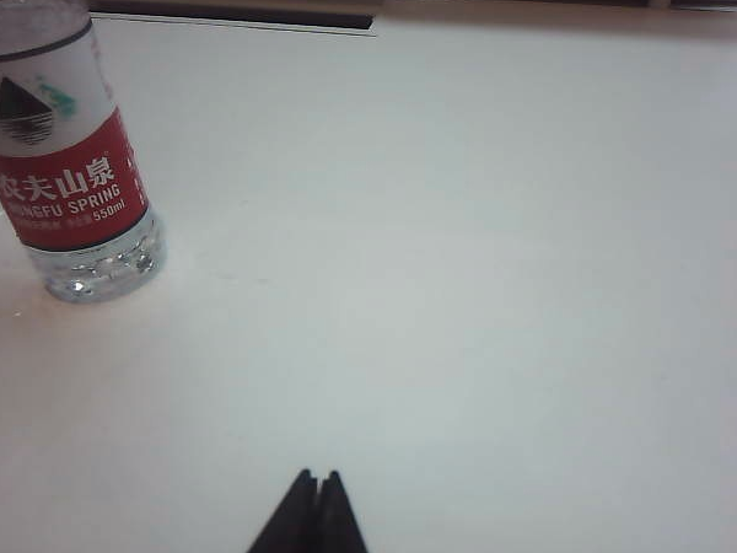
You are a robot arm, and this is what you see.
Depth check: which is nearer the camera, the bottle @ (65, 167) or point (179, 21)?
the bottle @ (65, 167)
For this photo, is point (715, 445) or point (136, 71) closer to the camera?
point (715, 445)
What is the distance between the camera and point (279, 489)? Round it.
21 cm
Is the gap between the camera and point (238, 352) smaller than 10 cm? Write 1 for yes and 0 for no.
0
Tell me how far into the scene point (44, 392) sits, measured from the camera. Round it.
25 cm
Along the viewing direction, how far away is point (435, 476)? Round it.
22 cm
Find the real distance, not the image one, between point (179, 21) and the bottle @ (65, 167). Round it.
48 cm
